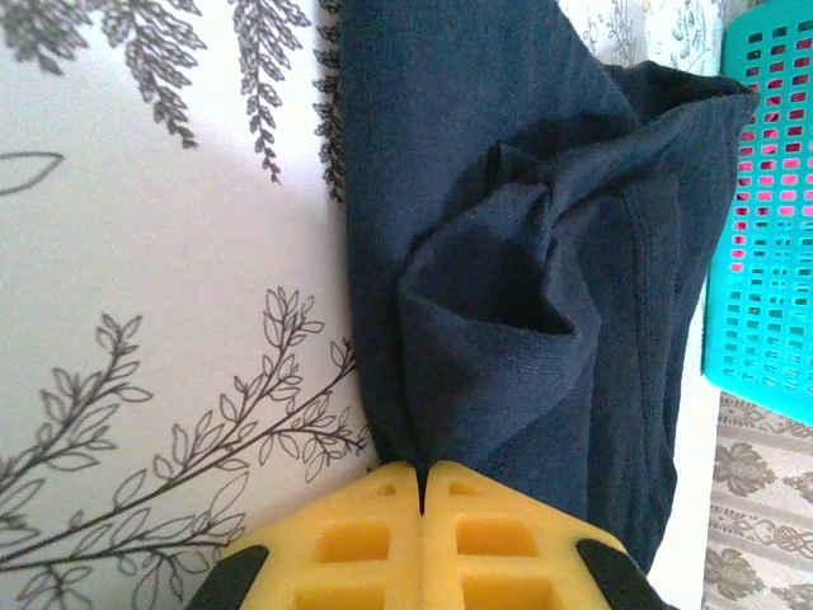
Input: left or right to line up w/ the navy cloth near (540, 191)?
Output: right
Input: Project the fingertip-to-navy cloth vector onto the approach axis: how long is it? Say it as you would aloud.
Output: one inch
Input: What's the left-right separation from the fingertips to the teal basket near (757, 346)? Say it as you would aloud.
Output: right ten inches
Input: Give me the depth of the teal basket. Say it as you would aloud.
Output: fifteen inches
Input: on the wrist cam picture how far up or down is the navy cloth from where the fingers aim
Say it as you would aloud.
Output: up two inches
